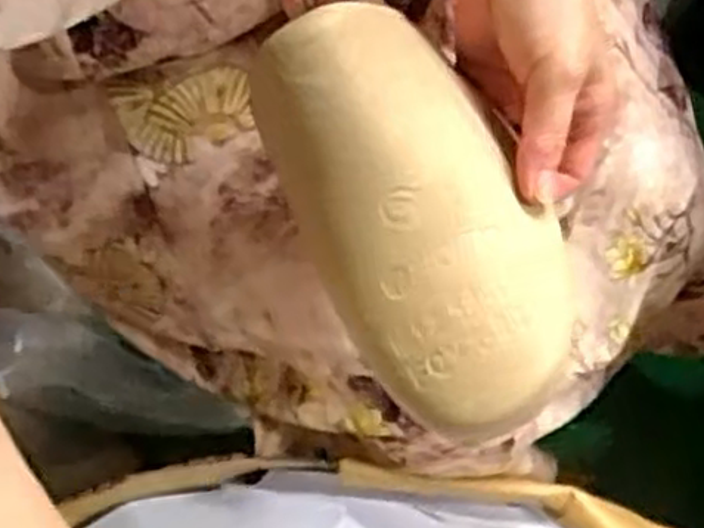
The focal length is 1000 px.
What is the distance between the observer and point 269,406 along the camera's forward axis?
60.9 cm

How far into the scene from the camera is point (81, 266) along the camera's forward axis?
0.56 metres

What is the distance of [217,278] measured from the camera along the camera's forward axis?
1.789 feet

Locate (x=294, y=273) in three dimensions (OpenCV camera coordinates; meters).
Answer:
(-0.030, 0.005, 0.531)

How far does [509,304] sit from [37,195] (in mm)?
263

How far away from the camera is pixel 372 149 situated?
0.41m

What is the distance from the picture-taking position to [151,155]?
0.52 m

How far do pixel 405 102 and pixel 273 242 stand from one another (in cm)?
14.4

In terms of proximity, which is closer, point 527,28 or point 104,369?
point 527,28

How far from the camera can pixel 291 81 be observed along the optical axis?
15.56 inches

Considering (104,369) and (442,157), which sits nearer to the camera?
(442,157)

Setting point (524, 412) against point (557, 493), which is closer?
point (524, 412)

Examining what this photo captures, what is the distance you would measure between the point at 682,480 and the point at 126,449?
0.58m

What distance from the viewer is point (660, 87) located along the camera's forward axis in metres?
0.56

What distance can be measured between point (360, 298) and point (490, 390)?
6.7 cm

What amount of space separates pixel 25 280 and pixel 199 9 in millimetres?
543

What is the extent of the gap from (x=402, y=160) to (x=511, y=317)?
0.08m

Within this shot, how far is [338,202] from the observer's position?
413 mm

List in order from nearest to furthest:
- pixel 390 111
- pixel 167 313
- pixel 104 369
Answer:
pixel 390 111, pixel 167 313, pixel 104 369

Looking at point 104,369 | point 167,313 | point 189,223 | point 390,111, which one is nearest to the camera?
point 390,111

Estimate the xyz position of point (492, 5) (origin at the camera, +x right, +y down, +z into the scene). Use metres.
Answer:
(0.060, -0.112, 0.423)

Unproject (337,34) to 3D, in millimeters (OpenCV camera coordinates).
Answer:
(-6, -92, 397)

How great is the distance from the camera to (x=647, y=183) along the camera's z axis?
1.846ft
